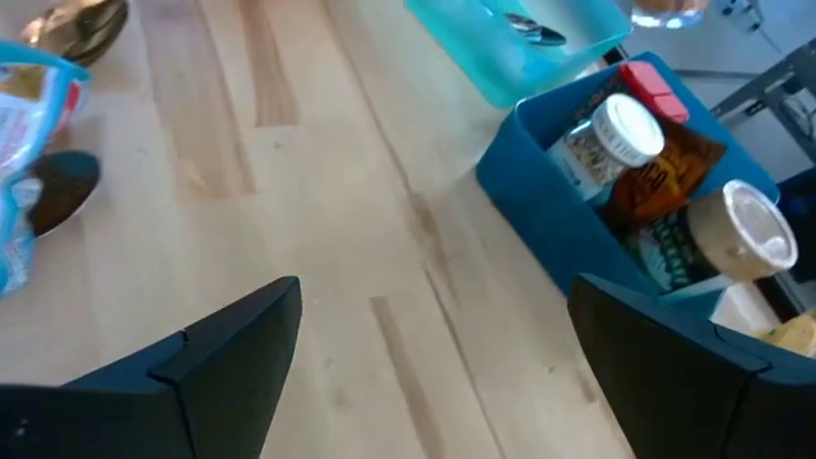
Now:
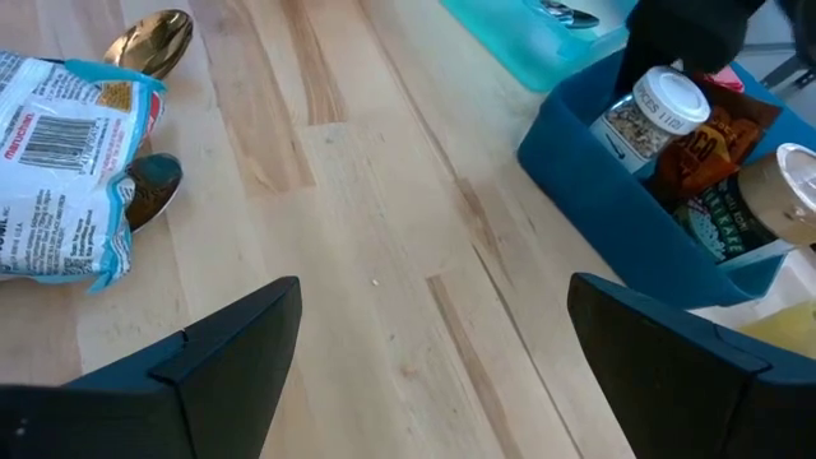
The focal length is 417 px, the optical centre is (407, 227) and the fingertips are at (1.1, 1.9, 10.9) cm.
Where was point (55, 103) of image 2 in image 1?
out of view
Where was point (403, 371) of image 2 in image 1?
[338, 401]
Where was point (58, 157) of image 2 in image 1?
out of view
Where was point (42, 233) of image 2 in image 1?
out of view
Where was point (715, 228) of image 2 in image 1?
[664, 260]
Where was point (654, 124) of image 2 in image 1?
[610, 153]
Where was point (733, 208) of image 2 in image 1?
[681, 241]
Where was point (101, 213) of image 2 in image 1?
out of view
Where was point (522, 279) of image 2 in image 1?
[470, 302]
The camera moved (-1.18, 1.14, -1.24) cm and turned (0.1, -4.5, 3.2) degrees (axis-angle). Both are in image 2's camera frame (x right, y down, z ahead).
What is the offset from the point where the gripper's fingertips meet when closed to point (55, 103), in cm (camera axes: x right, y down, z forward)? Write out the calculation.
In image 1: out of view, so can't triangulate
Estimated depth ≈ 19.1 cm
Right of the camera ≈ -16.4 cm
Down from the camera ≈ -5.7 cm
Offset = (right, down, depth) - fingertips = (-16.4, -5.7, 19.1) - (1.1, 1.9, 10.9) = (-17.5, -7.6, 8.2) cm
Between the fingers? no
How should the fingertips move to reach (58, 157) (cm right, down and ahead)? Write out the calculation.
In image 1: out of view, so can't triangulate
Estimated depth ≈ 17.7 cm
Right of the camera ≈ -15.1 cm
Down from the camera ≈ -3.0 cm
Offset = (right, down, depth) - fingertips = (-15.1, -3.0, 17.7) - (1.1, 1.9, 10.9) = (-16.2, -4.9, 6.8) cm
Between the fingers? no
